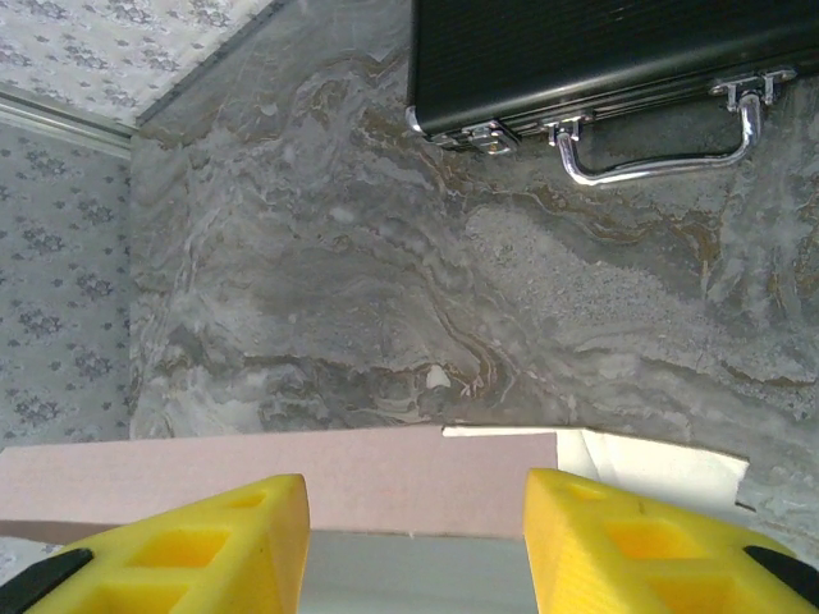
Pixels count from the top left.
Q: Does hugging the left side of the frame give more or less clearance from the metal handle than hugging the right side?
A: More
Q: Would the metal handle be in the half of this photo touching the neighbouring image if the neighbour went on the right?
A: Yes
